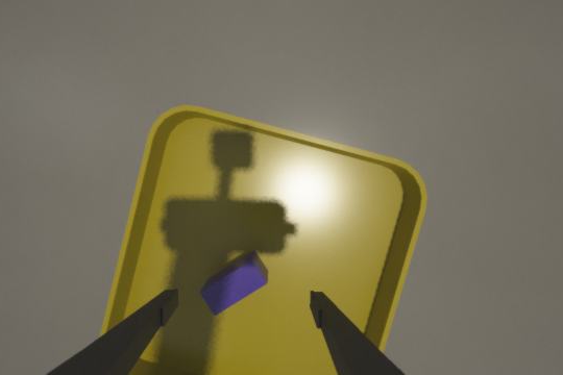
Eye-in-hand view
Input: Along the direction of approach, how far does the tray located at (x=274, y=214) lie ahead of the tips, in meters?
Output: 0.151
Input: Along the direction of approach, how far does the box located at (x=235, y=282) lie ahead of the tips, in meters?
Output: 0.115
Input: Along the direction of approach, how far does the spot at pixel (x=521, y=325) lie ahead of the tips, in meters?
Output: 0.145
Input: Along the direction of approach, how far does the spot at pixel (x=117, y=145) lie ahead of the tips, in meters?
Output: 0.160
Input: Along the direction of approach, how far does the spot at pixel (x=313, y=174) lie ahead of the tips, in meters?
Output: 0.150
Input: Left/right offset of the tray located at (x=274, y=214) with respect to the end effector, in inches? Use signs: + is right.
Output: 0.9
